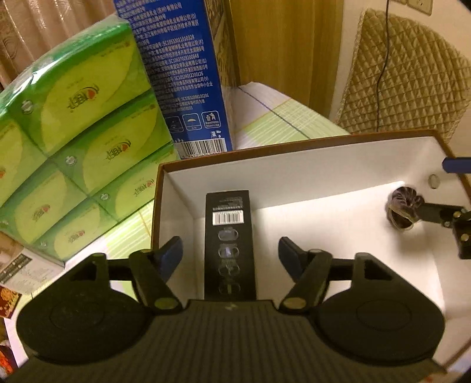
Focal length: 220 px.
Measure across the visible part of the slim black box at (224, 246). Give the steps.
Physical size ~ 4.2 cm
Edge pixels: (204, 247), (252, 245)
Size in pixels = sqrt((252 - 204)**2 + (247 - 245)**2) = 48 px
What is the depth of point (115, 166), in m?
0.23
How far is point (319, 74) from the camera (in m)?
0.64
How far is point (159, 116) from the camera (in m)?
0.23
